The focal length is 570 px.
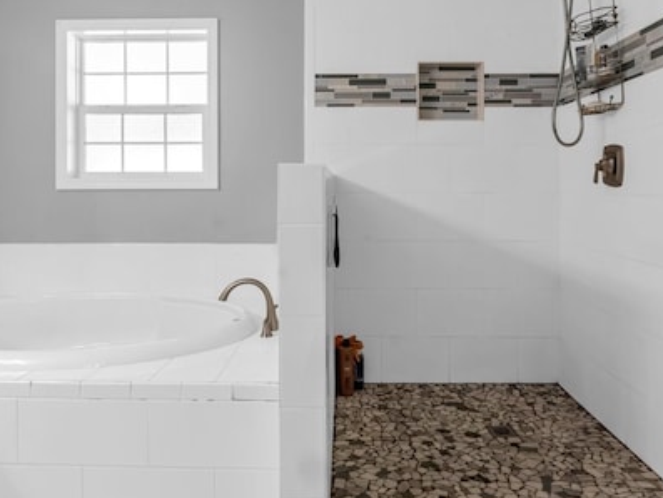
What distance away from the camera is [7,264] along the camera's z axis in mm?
2953

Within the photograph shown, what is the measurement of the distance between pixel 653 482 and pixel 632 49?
4.93ft

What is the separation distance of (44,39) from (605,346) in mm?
3018

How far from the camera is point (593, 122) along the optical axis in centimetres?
240

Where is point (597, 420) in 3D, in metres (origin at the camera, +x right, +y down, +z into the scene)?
(1.11, 0.71, 2.44)

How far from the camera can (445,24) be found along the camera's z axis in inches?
108

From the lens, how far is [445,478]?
193 cm

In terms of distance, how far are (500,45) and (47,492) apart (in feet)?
8.51

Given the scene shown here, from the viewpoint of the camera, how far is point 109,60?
297 centimetres

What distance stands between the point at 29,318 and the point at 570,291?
2.59m

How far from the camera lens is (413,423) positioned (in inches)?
95.1

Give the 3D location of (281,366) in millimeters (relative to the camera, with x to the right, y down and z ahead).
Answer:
(-131, 305, 1536)

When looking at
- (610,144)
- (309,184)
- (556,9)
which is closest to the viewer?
(309,184)

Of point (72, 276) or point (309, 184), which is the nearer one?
point (309, 184)

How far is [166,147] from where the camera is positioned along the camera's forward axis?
302 centimetres

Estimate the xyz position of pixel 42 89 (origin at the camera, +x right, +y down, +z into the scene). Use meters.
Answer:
(-1.48, -0.82, 2.87)

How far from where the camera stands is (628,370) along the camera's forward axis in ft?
7.11

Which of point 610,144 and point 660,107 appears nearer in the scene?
point 660,107

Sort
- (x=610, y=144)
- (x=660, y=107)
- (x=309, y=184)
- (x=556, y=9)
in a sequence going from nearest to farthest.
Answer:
(x=309, y=184) → (x=660, y=107) → (x=610, y=144) → (x=556, y=9)

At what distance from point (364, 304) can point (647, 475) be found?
53.2 inches

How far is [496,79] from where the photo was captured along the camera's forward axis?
2.76 m

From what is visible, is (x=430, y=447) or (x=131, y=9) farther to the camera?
(x=131, y=9)

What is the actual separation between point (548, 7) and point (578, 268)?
129cm
